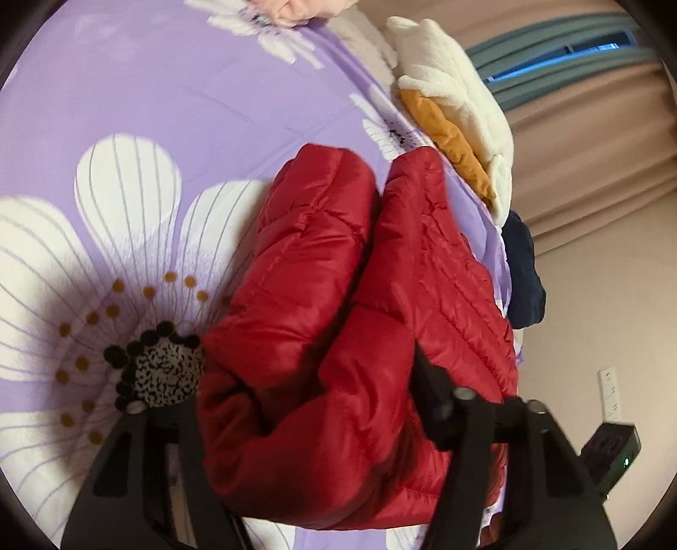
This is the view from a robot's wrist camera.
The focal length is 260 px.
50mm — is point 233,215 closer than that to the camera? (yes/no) No.
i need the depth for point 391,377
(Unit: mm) I'd say 78mm.
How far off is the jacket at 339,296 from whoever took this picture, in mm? I'd estimate 99mm.
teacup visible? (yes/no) No.
